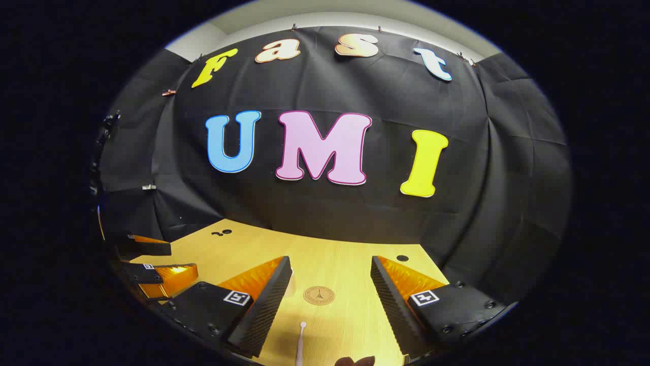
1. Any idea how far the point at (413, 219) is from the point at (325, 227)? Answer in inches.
15.4 inches
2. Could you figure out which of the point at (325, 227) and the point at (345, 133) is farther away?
The point at (325, 227)
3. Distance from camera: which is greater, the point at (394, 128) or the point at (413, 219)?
The point at (413, 219)
